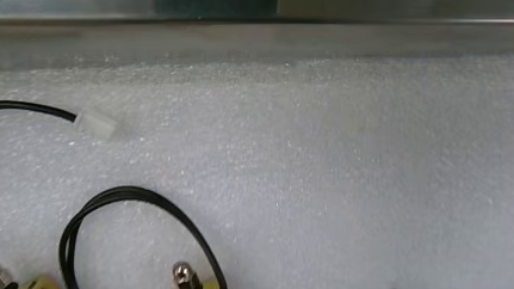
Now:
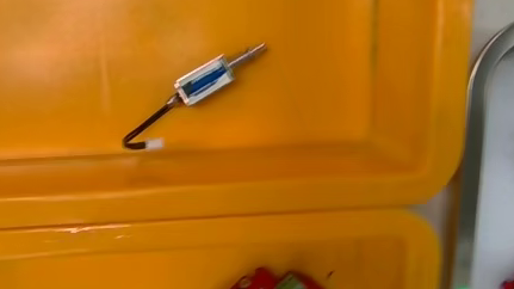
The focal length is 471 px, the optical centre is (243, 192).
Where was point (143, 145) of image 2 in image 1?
out of view
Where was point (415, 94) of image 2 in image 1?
out of view
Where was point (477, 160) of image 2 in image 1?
out of view
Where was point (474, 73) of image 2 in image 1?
out of view
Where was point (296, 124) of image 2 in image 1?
out of view
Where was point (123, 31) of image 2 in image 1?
out of view
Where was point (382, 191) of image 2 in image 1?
out of view
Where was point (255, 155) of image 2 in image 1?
out of view
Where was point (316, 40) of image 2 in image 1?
out of view
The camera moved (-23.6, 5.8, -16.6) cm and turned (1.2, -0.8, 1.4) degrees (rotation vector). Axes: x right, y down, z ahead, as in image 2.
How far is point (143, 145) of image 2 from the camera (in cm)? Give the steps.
Match in image 1: out of view, so can't triangulate
Depth by eye ≈ 27.1 cm
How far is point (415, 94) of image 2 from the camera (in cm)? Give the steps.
Match in image 1: out of view, so can't triangulate
Depth by eye ≈ 22.6 cm
